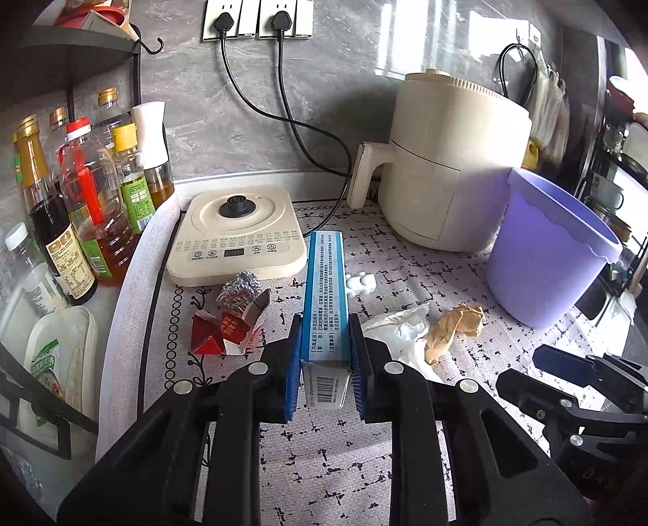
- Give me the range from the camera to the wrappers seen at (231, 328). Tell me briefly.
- Close to 20.4 cm.
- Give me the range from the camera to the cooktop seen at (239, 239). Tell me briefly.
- Close to 30.0 cm.
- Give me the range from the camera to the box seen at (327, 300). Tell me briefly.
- Close to 12.5 cm.
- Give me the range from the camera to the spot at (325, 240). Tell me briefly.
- Close to 16.7 cm.
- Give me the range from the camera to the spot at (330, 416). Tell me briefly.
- Close to 17.1 cm.
